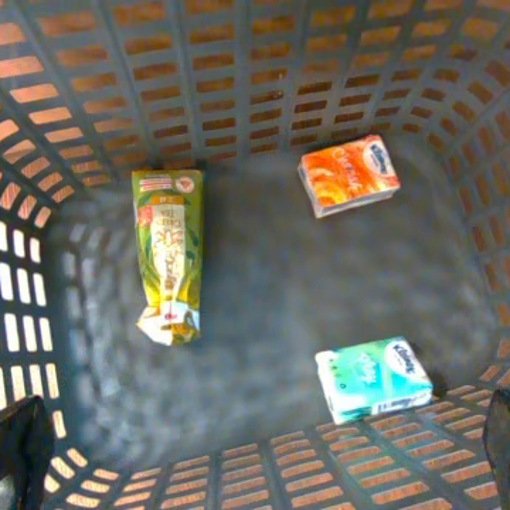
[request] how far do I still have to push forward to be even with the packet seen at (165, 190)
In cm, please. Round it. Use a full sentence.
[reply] The along-axis distance from the fingertips to the packet seen at (165, 190) works out to 27 cm.
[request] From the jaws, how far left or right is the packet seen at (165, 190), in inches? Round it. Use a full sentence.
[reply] The off-center distance of the packet seen at (165, 190) from the gripper centerline is 3 in to the left.
